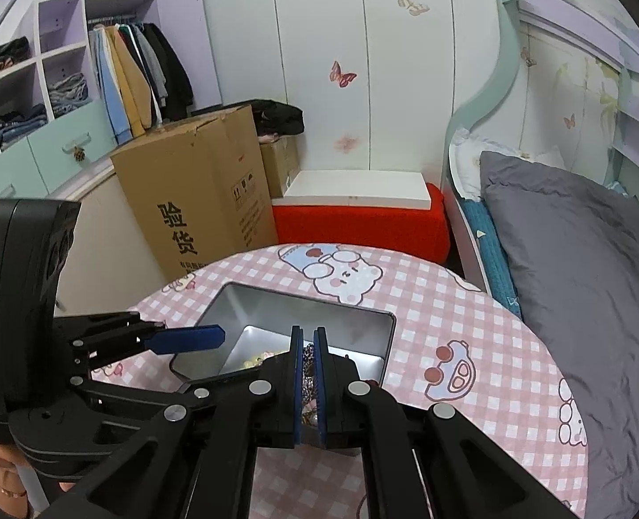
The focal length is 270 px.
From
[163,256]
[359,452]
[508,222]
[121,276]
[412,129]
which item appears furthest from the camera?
[412,129]

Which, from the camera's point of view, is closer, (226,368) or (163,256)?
(226,368)

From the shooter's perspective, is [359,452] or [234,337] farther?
[234,337]

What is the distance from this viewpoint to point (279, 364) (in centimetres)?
9.1

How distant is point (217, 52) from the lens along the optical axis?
0.997 meters

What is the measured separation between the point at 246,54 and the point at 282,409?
1.423 metres

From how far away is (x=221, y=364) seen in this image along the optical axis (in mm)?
224

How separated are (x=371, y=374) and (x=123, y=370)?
0.258 metres

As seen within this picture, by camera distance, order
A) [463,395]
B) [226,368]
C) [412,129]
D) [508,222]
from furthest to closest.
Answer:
[412,129] > [508,222] > [226,368] > [463,395]

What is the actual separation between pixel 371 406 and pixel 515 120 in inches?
57.30

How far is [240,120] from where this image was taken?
2.606 feet

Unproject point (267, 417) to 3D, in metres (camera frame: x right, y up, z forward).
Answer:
(-0.014, -0.044, 0.066)

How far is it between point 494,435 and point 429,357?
0.097 meters

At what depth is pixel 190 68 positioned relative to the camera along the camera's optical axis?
98.5 centimetres

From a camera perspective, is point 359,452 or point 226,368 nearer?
point 359,452

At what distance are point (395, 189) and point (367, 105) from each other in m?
0.417

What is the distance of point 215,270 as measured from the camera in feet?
1.110

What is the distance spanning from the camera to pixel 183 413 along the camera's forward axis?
5.9 centimetres

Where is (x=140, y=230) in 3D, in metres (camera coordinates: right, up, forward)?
(-0.706, 0.121, 0.912)

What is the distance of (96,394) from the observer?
0.235 feet

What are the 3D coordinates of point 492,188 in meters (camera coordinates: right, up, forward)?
(0.643, 0.264, 0.843)

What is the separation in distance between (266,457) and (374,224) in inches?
39.69

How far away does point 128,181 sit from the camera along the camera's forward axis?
2.453 ft
